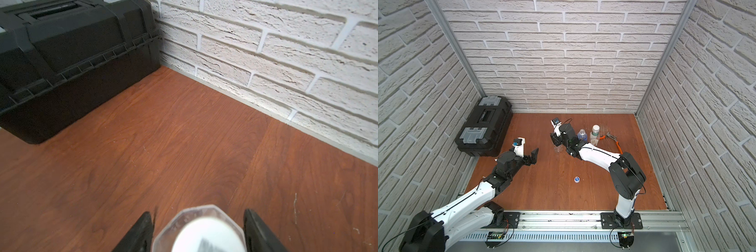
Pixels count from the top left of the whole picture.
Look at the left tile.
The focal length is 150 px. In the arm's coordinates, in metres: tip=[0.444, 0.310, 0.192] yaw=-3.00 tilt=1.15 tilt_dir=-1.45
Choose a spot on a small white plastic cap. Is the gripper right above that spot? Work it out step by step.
Small white plastic cap: pixel (208, 245)
Spot straight below the gripper: (200, 220)
Offset right in the picture ≈ 0.003 m
Offset up in the picture ≈ -0.014 m
Picture right, in the arm's axes = (cos(yaw), sin(yaw)) = (cos(-3.00), sin(-3.00)) = (-0.990, -0.141)
Picture up, in the arm's axes = (-sin(yaw), cos(yaw)) = (0.141, -0.990)
Move = offset right * picture right + offset up * picture up = 0.003 * (-0.990, -0.141) + (-0.014) * (0.141, -0.990) = (-0.005, 0.013) m
New position = tip + move = (0.444, 0.310) + (-0.005, 0.013) = (0.439, 0.323) m
Length of the move = sqrt((-0.005)^2 + 0.013^2) = 0.014 m
Lined up (within 0.02 m)? 0.014 < 0.02, so yes
